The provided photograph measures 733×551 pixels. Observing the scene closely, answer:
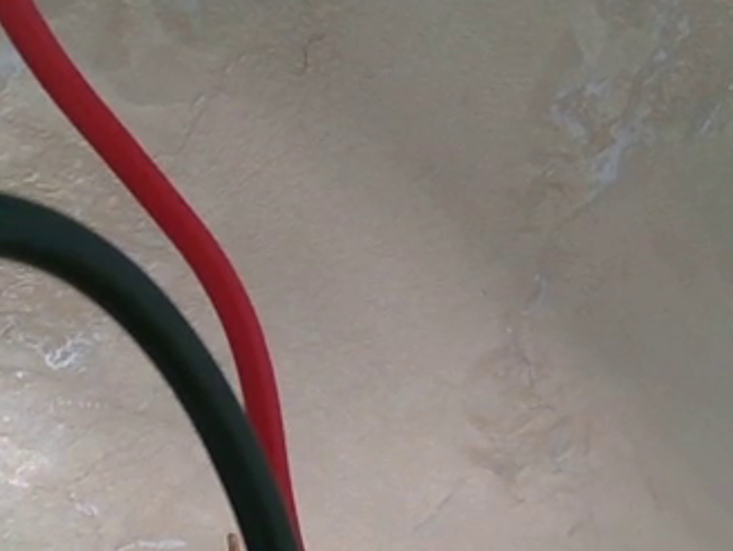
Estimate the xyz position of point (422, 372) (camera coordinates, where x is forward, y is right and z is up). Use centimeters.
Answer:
(25.8, 1.6, -2.9)

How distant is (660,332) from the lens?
321 mm

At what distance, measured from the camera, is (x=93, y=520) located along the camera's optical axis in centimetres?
21.3

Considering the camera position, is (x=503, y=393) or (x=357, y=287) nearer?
(x=357, y=287)

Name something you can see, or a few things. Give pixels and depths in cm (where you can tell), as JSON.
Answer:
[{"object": "counter", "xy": [601, 265], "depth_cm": 28.3}, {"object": "cables", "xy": [243, 355]}]

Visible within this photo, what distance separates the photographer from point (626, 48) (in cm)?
24.7

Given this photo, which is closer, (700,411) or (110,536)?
(110,536)

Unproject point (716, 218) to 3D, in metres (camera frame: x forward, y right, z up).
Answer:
(0.308, 0.121, 0.019)

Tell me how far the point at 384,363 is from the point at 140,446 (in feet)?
0.24

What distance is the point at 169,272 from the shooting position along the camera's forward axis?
19.6cm

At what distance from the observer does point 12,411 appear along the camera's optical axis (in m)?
0.19

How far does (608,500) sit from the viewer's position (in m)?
0.36

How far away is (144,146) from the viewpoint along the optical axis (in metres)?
0.18

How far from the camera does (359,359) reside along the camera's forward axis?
24.1 cm

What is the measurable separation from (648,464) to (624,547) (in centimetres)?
4.8

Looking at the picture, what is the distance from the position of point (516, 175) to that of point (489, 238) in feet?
0.06

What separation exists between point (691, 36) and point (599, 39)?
0.124 ft

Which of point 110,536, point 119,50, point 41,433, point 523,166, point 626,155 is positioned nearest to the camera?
point 119,50
